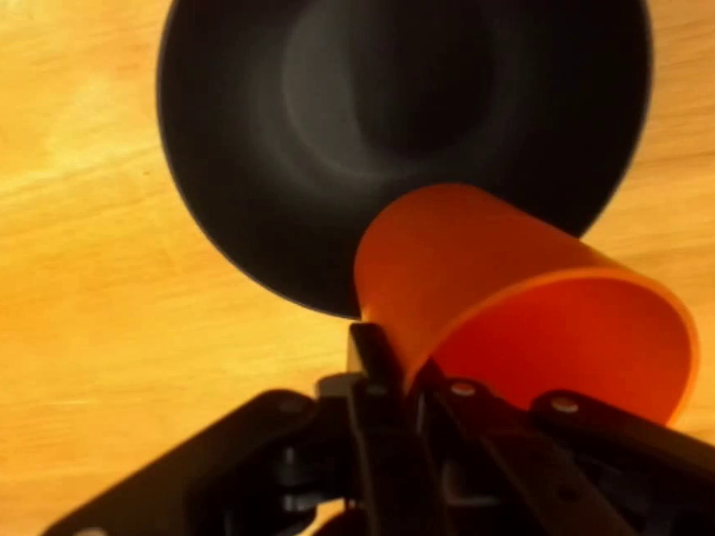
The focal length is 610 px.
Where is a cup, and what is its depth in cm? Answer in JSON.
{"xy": [490, 265], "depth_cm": 14.6}
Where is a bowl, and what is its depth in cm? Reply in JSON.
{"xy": [324, 149], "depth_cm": 29.6}
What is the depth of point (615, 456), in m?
0.11
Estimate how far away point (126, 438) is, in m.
0.45
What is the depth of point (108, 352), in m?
0.40
